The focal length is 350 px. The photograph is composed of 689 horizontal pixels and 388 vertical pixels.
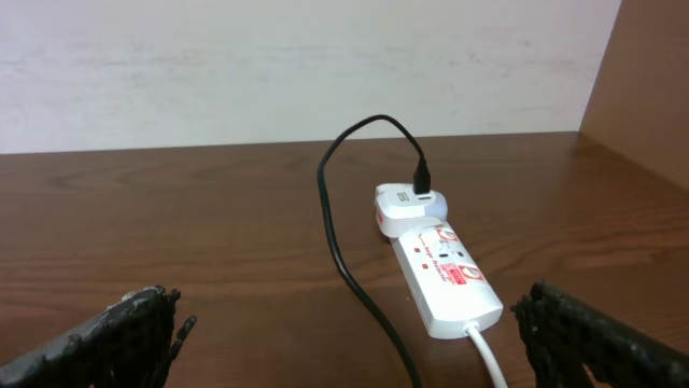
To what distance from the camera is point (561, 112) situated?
0.65 m

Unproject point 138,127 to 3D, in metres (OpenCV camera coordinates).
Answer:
(-0.325, -0.104, 0.556)

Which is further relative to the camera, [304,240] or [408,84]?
[408,84]

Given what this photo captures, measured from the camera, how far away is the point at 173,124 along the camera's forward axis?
0.56 m

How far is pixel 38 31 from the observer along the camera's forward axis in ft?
1.56

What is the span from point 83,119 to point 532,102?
2.482ft

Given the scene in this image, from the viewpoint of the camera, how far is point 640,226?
40.1 centimetres

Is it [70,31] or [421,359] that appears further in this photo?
[70,31]

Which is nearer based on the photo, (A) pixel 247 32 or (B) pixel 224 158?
(A) pixel 247 32

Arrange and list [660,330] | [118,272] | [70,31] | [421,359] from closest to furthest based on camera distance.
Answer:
[421,359]
[660,330]
[118,272]
[70,31]

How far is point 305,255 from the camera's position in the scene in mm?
356

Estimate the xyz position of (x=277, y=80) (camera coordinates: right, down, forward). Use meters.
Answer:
(-0.101, -0.177, 0.550)

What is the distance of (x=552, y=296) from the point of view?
0.08 metres

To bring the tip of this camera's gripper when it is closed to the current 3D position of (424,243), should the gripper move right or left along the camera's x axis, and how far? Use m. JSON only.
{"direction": "right", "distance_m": 0.080}

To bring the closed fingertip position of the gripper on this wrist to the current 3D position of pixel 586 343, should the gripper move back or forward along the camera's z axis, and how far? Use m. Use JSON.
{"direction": "back", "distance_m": 0.025}

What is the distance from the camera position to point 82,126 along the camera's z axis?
544 mm

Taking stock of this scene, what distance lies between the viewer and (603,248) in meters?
0.37

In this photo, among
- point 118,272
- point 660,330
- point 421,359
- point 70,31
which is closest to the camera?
point 421,359

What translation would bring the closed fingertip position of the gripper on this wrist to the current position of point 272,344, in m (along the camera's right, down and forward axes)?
(-0.053, 0.082, 0.174)

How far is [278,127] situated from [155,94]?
19.3 centimetres

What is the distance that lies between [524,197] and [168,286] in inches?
16.86

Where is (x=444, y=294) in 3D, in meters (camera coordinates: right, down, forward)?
(0.083, 0.082, 0.280)

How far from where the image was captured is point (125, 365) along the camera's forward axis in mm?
71

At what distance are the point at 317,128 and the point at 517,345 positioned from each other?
44.1cm

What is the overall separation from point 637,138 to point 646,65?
11.0 cm

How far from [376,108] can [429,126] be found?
106 millimetres

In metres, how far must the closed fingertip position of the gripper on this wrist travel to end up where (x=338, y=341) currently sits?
0.19
